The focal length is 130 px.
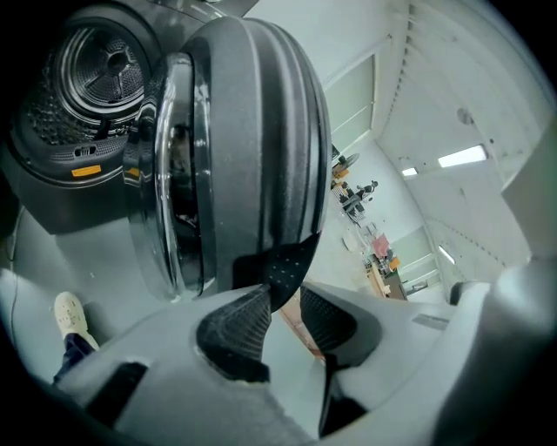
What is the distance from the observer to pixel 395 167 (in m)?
3.89

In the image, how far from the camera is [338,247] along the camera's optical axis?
2.52 m

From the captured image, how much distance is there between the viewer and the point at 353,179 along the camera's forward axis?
4.60m

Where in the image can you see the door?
(253, 131)

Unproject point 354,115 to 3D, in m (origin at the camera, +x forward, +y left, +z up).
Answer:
(2.271, -1.630, 2.376)

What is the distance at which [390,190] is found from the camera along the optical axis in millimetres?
4036

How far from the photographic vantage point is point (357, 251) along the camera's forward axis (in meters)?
3.20

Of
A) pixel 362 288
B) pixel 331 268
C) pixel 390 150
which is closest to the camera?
pixel 331 268

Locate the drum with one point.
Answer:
[105,62]

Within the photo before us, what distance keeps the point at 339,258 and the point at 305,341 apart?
1.91 metres

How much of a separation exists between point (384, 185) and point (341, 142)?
7.933 ft

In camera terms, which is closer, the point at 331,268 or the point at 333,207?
the point at 331,268

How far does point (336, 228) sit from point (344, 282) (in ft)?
4.41

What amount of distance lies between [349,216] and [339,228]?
1775 millimetres

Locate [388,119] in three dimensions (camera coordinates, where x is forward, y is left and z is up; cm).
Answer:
(251.7, -297.7, 282.8)

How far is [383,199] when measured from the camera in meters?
4.18

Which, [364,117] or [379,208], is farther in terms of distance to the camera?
[379,208]

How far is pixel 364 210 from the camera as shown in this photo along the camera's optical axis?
14.934ft

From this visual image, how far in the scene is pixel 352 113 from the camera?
7.118 ft
